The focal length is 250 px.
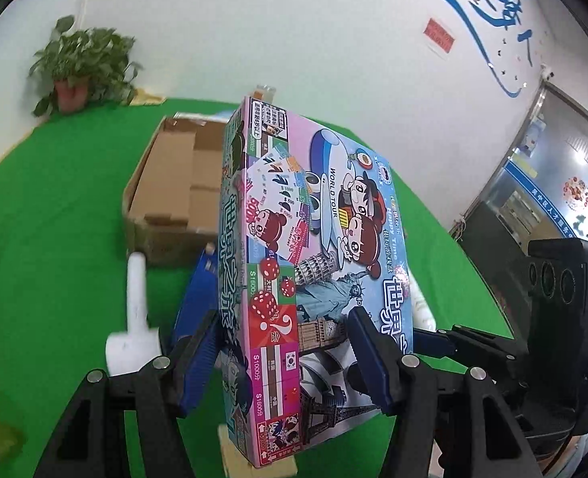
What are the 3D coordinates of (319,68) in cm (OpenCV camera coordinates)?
(12.0, -77.3, 92.4)

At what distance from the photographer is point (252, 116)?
0.113m

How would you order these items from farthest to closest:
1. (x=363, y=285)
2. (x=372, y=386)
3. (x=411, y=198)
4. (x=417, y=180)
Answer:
(x=417, y=180), (x=411, y=198), (x=363, y=285), (x=372, y=386)

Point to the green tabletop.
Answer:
(45, 251)

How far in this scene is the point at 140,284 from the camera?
0.241 meters

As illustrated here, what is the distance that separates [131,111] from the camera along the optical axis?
0.641 meters

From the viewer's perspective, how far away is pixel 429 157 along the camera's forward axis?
1.548 m

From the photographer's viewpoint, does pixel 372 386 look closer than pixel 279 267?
Yes

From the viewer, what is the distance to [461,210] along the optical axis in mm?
2222

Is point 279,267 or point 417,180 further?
point 417,180

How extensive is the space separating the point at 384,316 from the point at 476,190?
8.930ft

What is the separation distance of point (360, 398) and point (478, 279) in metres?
0.699

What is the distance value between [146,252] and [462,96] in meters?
1.929

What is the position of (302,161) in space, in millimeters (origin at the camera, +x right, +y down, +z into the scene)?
(5, -41, 126)

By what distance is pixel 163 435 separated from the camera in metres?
0.039

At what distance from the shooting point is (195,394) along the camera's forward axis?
0.068 m

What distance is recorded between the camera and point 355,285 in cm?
12.8

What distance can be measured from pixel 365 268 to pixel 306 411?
0.274ft
